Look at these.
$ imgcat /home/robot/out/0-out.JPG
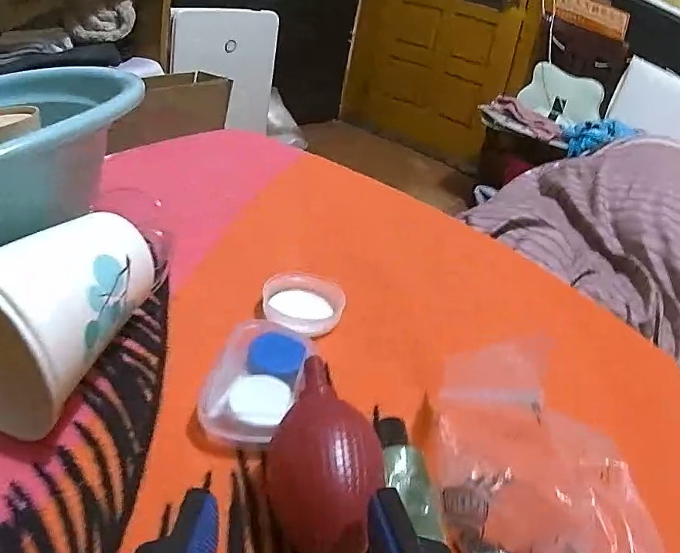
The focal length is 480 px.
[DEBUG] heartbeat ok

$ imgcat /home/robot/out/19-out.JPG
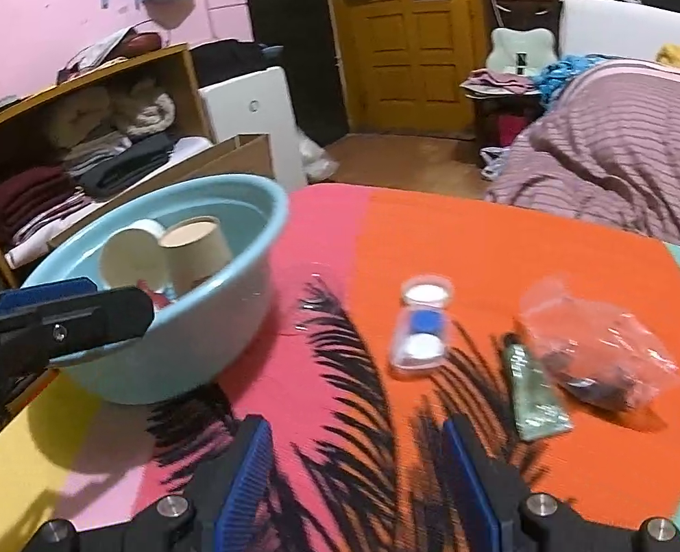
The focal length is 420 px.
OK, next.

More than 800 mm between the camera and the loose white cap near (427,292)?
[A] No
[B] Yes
A
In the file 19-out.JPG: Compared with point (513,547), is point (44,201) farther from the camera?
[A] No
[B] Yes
B
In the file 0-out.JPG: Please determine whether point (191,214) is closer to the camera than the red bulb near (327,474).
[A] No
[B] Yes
A
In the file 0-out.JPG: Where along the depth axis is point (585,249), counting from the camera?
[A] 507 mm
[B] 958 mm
A
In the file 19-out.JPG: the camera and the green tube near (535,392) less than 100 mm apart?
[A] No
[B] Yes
A
